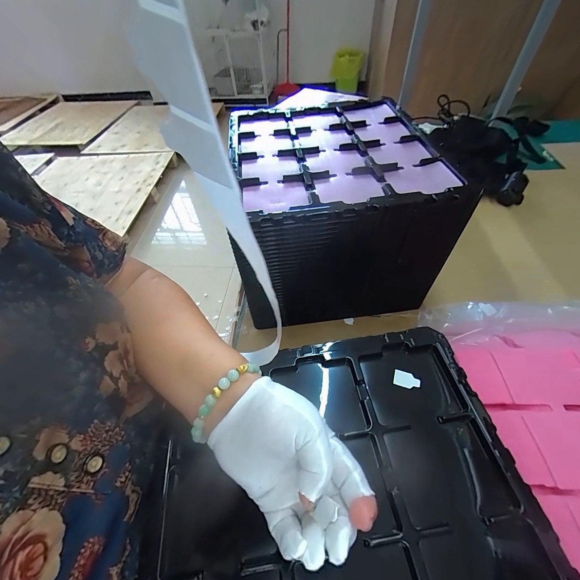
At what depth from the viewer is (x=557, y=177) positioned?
68.8cm

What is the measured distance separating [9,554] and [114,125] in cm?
282.9

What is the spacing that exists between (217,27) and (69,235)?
2463 mm

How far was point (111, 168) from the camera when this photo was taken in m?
2.181

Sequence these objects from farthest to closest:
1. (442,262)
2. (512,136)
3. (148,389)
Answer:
(512,136) → (442,262) → (148,389)

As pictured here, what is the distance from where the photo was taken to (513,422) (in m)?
0.312

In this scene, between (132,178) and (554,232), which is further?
(132,178)

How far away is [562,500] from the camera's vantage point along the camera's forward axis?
0.263 m

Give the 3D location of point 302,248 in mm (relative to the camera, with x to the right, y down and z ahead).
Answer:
(18, -57, 381)

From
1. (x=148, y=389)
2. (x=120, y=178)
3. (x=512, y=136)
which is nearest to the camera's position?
(x=148, y=389)

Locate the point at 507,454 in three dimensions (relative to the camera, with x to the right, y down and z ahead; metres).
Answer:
(0.200, 0.151, 0.255)

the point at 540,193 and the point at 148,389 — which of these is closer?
the point at 148,389

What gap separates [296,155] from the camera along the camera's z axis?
449 millimetres

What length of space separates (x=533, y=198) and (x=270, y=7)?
6.092 ft

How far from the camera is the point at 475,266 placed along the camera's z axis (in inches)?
22.69

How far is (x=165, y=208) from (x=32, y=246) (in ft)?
7.613

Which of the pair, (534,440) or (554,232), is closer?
(534,440)

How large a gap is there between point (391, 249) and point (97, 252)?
354 millimetres

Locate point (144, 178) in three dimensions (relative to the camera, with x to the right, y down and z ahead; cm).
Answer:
(-109.6, -84.3, 208.9)

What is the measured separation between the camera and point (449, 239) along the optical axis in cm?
39.9

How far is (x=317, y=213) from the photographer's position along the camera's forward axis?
343mm

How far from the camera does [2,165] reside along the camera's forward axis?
170mm

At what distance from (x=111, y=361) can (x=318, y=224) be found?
0.860ft
